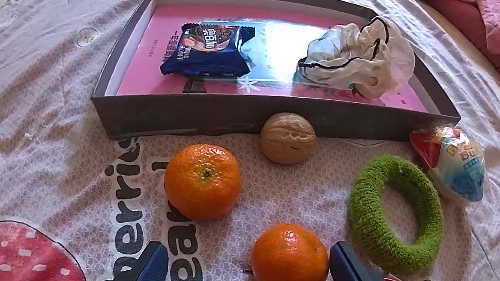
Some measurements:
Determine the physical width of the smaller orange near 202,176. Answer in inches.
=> 1.5 in.
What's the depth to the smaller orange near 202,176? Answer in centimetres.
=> 12.6 cm.
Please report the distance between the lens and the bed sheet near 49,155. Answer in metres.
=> 0.144 m.
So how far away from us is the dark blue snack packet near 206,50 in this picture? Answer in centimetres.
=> 18.2 cm.
